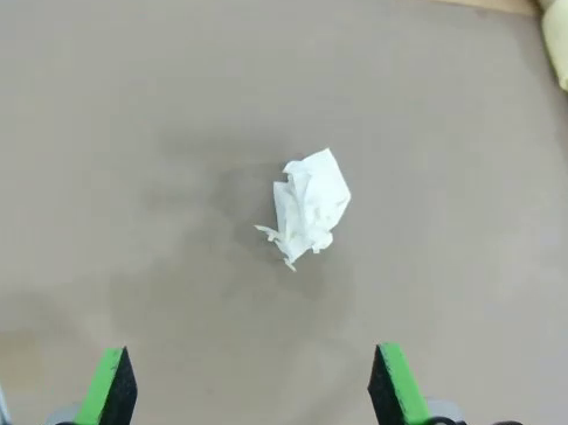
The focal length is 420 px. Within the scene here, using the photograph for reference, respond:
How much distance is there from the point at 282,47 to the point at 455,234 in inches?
7.01

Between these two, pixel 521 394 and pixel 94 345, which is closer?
pixel 94 345

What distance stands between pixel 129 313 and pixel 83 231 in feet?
0.20

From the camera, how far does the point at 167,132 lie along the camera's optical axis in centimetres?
26.0

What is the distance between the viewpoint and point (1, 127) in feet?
0.79

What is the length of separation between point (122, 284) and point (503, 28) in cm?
35.4

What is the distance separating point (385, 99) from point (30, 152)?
0.24 metres

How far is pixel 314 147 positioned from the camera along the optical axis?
0.28 metres

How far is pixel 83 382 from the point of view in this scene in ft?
0.82

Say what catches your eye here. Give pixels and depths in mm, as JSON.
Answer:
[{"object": "single crumpled paper", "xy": [306, 209], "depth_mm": 233}]

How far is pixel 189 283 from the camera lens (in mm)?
262

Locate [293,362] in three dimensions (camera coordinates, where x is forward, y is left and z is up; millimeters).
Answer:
(272, -7, -100)

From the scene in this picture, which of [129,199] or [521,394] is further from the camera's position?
[521,394]

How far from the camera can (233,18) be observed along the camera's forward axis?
267 mm

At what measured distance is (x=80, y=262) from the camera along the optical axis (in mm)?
250

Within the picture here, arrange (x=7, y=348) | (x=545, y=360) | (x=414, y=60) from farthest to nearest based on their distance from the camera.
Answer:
(x=545, y=360), (x=414, y=60), (x=7, y=348)

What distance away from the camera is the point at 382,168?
0.28 metres

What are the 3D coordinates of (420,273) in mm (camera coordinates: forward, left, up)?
(287, -96, -42)
